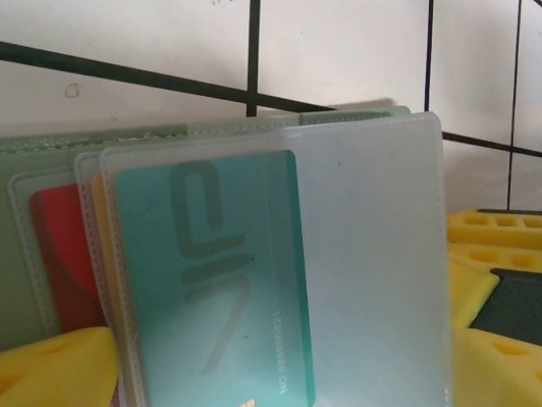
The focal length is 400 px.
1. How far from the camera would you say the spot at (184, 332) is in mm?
around 102 millimetres
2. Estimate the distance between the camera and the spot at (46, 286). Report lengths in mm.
around 89 millimetres
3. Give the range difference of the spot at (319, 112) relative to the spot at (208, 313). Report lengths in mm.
around 38 millimetres
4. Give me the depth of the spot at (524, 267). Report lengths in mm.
around 141 millimetres
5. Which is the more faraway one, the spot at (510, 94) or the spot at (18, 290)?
the spot at (510, 94)
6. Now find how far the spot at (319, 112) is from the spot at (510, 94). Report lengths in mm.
around 167 millimetres
